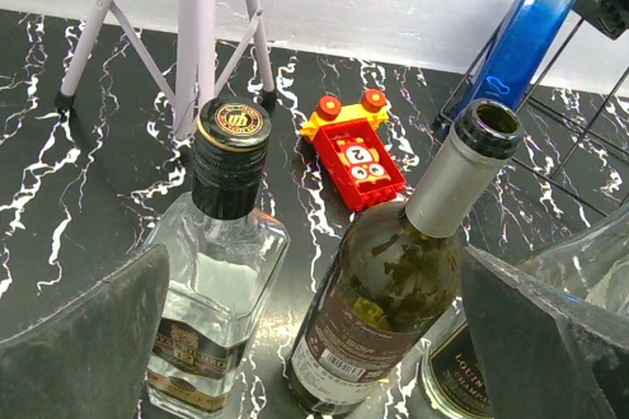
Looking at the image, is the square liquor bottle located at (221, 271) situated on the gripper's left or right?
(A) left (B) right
(A) left
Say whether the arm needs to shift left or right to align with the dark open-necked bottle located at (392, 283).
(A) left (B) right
(B) right
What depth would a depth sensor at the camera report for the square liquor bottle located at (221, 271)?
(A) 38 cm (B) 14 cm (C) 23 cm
(C) 23 cm
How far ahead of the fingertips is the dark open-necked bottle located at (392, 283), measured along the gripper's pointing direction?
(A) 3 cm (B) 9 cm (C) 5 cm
(C) 5 cm
